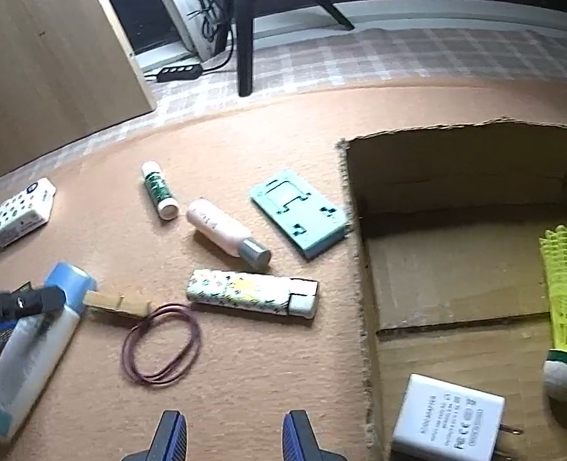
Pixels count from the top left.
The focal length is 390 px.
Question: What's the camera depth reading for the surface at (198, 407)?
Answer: 19.3 cm

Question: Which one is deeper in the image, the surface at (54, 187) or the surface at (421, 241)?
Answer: the surface at (54, 187)

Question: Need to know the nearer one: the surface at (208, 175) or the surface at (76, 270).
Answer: the surface at (76, 270)

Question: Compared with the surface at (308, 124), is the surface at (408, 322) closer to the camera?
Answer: yep

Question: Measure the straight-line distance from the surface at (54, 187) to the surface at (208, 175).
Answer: 20.0 cm

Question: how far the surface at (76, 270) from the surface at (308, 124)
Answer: 22.1 cm

